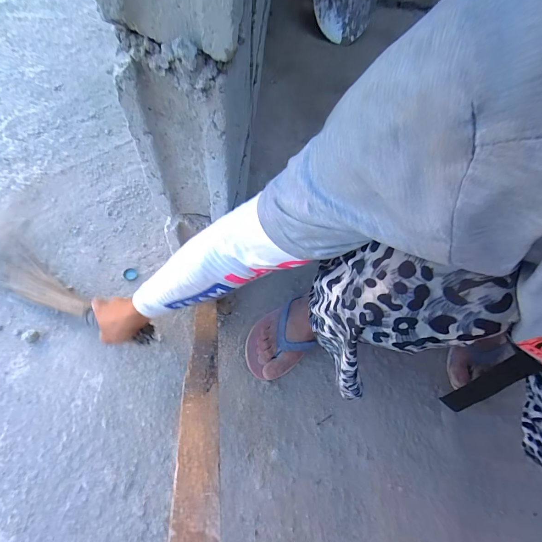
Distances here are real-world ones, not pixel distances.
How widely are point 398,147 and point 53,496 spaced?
621 millimetres

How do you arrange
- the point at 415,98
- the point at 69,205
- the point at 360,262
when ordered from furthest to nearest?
the point at 69,205
the point at 360,262
the point at 415,98

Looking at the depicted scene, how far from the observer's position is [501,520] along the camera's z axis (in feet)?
1.657

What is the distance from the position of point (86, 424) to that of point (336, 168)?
55.1 centimetres

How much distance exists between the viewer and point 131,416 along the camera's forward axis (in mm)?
496

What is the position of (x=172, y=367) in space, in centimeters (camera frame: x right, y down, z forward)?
(-17.9, 17.5, 53.9)

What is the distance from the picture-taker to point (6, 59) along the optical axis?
3.223ft

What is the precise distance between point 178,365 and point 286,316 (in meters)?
0.218

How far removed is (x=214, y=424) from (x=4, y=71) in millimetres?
1276

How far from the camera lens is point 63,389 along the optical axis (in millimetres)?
503

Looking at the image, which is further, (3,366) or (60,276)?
(60,276)

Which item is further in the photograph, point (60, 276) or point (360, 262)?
point (60, 276)

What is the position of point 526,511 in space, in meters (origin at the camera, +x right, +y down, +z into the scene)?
(0.422, 0.399, 0.518)

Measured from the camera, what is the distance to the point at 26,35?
1.064m

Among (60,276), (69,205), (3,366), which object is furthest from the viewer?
(69,205)

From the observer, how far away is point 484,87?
0.379ft

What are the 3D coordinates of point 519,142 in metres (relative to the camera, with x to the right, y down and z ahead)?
(0.086, -0.044, 0.111)

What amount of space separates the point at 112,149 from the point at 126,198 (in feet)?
0.601

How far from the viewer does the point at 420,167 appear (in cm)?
14.1

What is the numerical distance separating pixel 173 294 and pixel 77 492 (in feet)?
1.161

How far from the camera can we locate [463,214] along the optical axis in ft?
0.422

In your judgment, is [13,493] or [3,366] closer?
[13,493]

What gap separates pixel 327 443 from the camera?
521 millimetres
